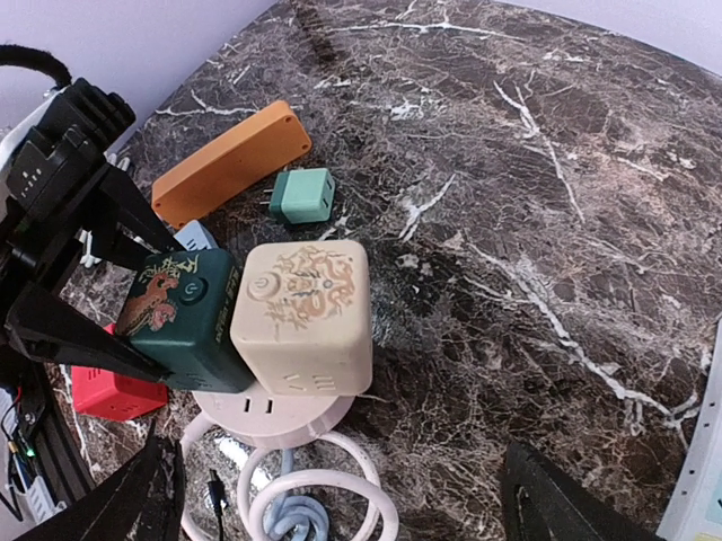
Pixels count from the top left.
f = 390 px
**Question:** Can you confirm the jaws are lined up with the cream cube plug to within 0.04 metres?
**Answer:** Yes.

**Question:** Am I to the right of the small green adapter @ x=301, y=200, meaning I should slide left?
**Answer:** Yes.

**Question:** remaining fingertip advance to the small green adapter @ x=301, y=200 (meters)? No need to be exact.
**Answer:** 0.23

